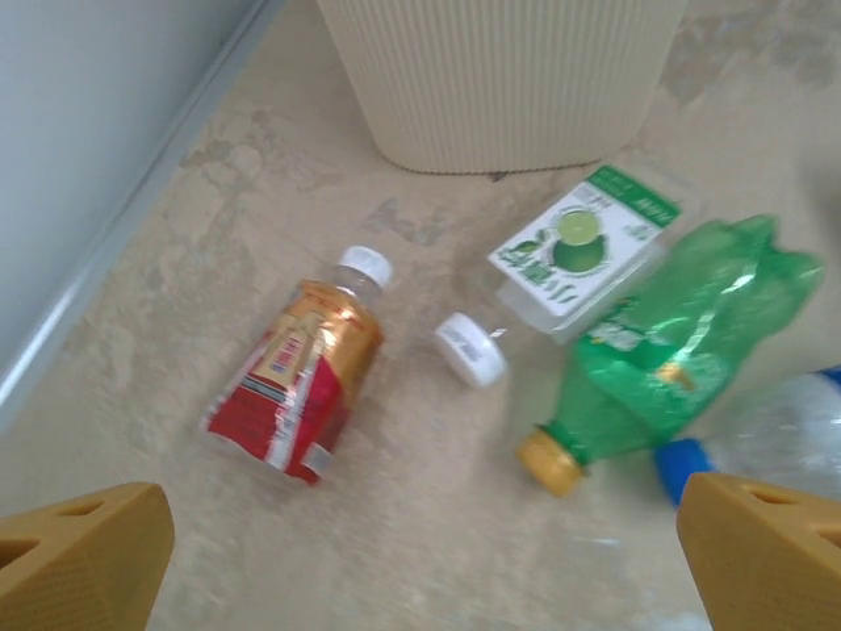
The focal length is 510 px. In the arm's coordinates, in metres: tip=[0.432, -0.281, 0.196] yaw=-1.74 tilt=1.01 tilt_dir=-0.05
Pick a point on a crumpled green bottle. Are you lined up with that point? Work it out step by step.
Crumpled green bottle: at (677, 335)
Spot straight below the gripper: (483, 572)
Offset right in the image ≈ 0.093 m
Offset up in the image ≈ 0.088 m
Image right, in the arm's axes = (cos(yaw), sin(yaw)) = (cos(-1.74), sin(-1.74)) = (-0.168, -0.986)
Image up, in the arm's axes = (-sin(yaw), cos(yaw)) = (0.986, -0.168)
Move = offset right × image right + offset up × image up = 0.093 × (-0.168, -0.986) + 0.088 × (0.986, -0.168) = (0.071, -0.106) m
Target = tip + move = (0.432, -0.281) + (0.071, -0.106) = (0.503, -0.387) m
Distance to move = √(0.071² + (-0.106)²) = 0.128 m
Lined up (within 0.02 m)? 0.128 ≥ 0.02, so no
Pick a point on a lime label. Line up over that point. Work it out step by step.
Lime label: at (568, 253)
Spot straight below the gripper: (483, 572)
Offset right in the image ≈ 0.056 m
Offset up in the image ≈ 0.147 m
Image right, in the arm's axes = (cos(yaw), sin(yaw)) = (cos(-1.74), sin(-1.74)) = (-0.168, -0.986)
Image up, in the arm's axes = (-sin(yaw), cos(yaw)) = (0.986, -0.168)
Move = offset right × image right + offset up × image up = 0.056 × (-0.168, -0.986) + 0.147 × (0.986, -0.168) = (0.136, -0.080) m
Target = tip + move = (0.432, -0.281) + (0.136, -0.080) = (0.568, -0.361) m
Distance to move = √(0.136² + (-0.080)²) = 0.158 m
Lined up already (within 0.02 m)? 0.158 ≥ 0.02, so no
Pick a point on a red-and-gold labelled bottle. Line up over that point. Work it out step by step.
Red-and-gold labelled bottle: at (309, 375)
Spot straight below the gripper: (483, 572)
Offset right in the image ≈ -0.074 m
Offset up in the image ≈ 0.081 m
Image right, in the arm's axes = (cos(yaw), sin(yaw)) = (cos(-1.74), sin(-1.74)) = (-0.168, -0.986)
Image up, in the arm's axes = (-sin(yaw), cos(yaw)) = (0.986, -0.168)
Move = offset right × image right + offset up × image up = -0.074 × (-0.168, -0.986) + 0.081 × (0.986, -0.168) = (0.092, 0.059) m
Target = tip + move = (0.432, -0.281) + (0.092, 0.059) = (0.524, -0.222) m
Distance to move = √(0.092² + 0.059²) = 0.109 m
Lined up already (within 0.02 m)? 0.109 ≥ 0.02, so no
